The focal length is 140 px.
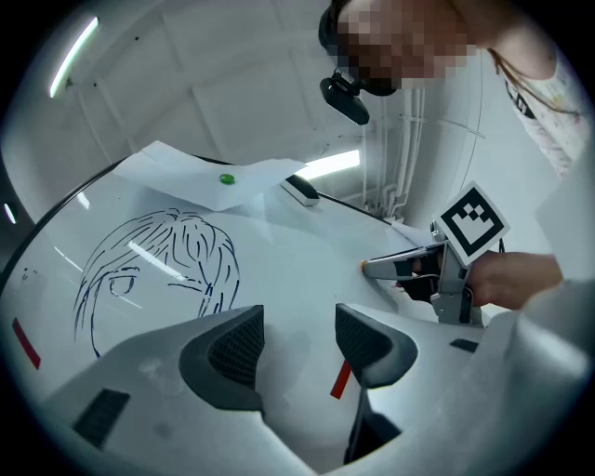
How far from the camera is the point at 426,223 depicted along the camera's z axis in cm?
205.8

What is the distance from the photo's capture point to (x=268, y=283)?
139mm

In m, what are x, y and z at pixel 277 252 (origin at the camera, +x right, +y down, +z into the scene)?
(-0.028, 0.019, 0.176)

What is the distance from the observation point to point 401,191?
191.2cm

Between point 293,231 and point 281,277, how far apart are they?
9.1cm

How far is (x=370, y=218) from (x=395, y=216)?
2475 millimetres

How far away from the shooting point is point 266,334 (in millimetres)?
102

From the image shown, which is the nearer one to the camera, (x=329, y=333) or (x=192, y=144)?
(x=329, y=333)

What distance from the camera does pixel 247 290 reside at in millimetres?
123

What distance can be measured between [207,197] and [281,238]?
0.126m

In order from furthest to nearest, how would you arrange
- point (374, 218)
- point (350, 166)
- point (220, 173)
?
point (350, 166)
point (374, 218)
point (220, 173)

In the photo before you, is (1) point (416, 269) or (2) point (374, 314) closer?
(2) point (374, 314)

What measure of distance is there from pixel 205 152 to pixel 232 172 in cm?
219.7

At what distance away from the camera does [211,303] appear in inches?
3.91

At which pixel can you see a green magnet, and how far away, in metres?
(227, 178), 0.241 metres

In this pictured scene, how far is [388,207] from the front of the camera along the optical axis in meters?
2.275

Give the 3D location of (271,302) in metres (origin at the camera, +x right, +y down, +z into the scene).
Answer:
(-0.026, 0.062, 0.125)

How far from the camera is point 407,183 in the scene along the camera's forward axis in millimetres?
1862
